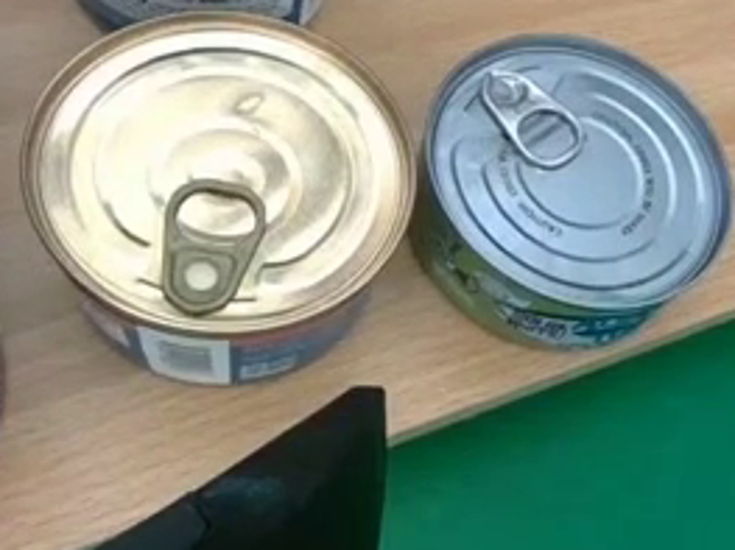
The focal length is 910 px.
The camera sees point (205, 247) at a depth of 0.202 meters.
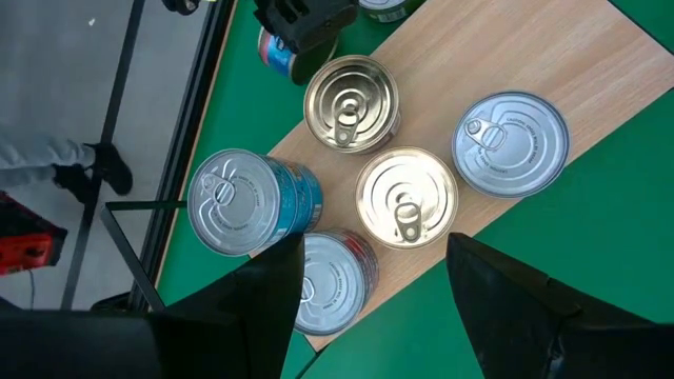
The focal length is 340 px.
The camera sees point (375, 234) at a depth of 0.288 meters.
